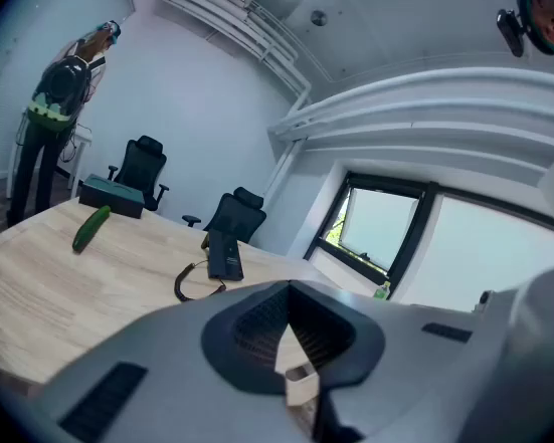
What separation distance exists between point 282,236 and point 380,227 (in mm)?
1044

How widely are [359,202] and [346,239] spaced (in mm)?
461

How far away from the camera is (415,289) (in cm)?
81.4

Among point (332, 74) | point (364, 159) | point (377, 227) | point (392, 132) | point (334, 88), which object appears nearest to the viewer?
point (392, 132)

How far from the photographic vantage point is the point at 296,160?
2.090 m

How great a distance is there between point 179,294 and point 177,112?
2091 millimetres

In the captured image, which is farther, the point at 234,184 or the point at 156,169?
the point at 234,184

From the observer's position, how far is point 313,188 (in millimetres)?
1570

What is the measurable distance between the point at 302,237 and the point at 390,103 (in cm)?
138.4

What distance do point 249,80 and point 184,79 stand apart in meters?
0.889

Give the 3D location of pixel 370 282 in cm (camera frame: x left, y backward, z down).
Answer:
(-75.0, -107.9, 51.4)

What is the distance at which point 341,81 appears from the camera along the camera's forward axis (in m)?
1.556

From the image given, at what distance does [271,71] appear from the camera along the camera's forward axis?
168.8 cm

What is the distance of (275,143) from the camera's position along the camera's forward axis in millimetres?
2142

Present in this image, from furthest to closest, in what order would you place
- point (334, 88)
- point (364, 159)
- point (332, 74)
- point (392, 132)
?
1. point (334, 88)
2. point (332, 74)
3. point (364, 159)
4. point (392, 132)

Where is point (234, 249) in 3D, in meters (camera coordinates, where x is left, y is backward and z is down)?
(0.154, -0.549, 0.104)

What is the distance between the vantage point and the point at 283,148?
222.0 centimetres

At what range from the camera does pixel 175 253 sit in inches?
17.14

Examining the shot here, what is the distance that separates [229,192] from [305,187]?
3.468 ft

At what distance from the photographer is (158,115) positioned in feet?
4.263

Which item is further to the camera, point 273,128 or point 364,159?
point 273,128

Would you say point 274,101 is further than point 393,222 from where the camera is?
Yes

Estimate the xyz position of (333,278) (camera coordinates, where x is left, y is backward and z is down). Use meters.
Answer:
(-0.535, -1.376, 0.561)
